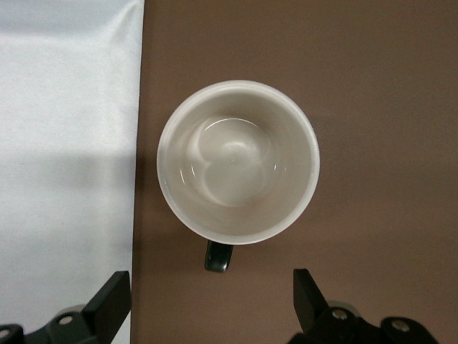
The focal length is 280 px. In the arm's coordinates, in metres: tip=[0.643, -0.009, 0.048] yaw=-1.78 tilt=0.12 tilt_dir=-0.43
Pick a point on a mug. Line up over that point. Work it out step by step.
Mug: at (268, 185)
Where the gripper would land: (214, 247)
Error right in the image ≈ 0.044 m
Error up in the image ≈ 0.049 m
Image right, in the arm's axes = (cos(yaw), sin(yaw)) = (cos(-1.78), sin(-1.78)) = (-0.208, -0.978)
Image up, in the arm's axes = (-sin(yaw), cos(yaw)) = (0.978, -0.208)
Move = error right × image right + error up × image up = 0.044 × (-0.208, -0.978) + 0.049 × (0.978, -0.208) = (0.039, -0.053) m
Target = tip + move = (0.643, -0.009) + (0.039, -0.053) = (0.682, -0.062) m
Length of the move = √(0.039² + (-0.053)²) = 0.066 m
Lined up already (within 0.02 m)? 0.066 ≥ 0.02, so no
